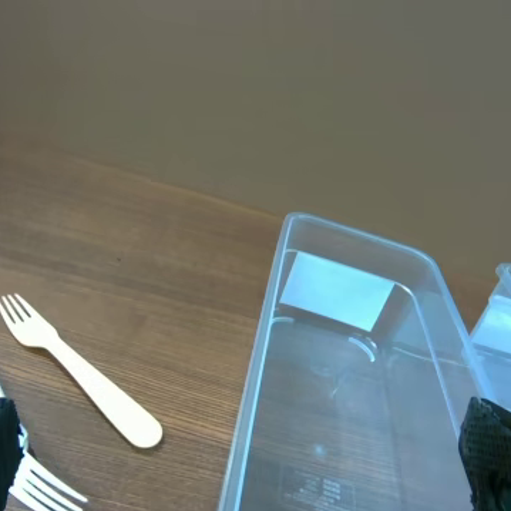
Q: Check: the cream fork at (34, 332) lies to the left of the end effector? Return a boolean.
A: True
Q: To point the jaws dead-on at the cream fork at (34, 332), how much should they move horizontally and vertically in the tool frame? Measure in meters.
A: Shift 0.149 m to the left and 0.121 m down.
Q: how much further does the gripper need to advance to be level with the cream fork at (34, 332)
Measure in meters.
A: About 0.201 m along the axis.
